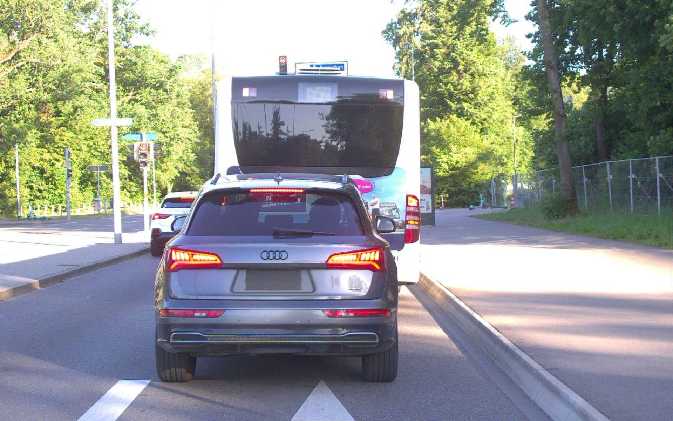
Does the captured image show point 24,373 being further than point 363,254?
Yes

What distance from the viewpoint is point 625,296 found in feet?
47.1

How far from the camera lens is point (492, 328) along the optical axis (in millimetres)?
11886

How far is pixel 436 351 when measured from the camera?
11.3m

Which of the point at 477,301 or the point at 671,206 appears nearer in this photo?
the point at 477,301

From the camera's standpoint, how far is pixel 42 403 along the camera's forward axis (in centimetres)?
859

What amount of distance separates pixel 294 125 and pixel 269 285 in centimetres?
606

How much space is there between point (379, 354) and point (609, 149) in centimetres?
4735

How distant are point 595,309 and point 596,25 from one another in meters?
35.7

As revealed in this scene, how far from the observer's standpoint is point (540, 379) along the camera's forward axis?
29.5ft

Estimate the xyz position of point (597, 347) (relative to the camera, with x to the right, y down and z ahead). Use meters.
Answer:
(2.23, 1.19, 10.19)

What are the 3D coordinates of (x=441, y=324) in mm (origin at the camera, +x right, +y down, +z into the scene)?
(1220, 1328, 13612)

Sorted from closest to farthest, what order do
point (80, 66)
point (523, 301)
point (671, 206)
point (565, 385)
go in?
point (565, 385) < point (523, 301) < point (671, 206) < point (80, 66)

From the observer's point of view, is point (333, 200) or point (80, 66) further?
point (80, 66)

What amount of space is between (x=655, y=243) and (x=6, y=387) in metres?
18.2

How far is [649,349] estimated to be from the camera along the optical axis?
9.95m

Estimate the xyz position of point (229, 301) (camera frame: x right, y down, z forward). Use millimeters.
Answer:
(-755, 679, 8644)

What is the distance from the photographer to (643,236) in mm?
26433

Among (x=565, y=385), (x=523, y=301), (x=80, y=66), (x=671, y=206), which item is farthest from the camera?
(x=80, y=66)

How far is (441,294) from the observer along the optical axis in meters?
17.1

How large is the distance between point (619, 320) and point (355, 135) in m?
4.08

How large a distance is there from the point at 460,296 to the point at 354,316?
6.69m

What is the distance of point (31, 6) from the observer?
232ft
